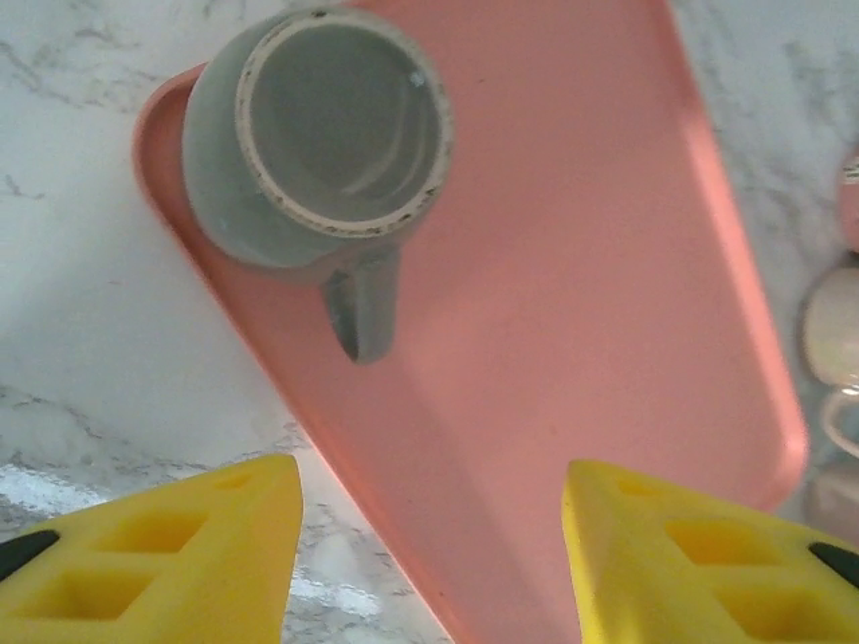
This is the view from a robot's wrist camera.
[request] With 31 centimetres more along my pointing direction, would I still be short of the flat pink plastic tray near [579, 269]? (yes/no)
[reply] No
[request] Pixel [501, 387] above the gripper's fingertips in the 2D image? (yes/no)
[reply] Yes.
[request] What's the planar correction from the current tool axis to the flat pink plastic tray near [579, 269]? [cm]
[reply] It's 7.6 centimetres right and 4.1 centimetres down in the gripper's frame.
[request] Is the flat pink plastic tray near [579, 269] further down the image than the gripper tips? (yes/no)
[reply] No.
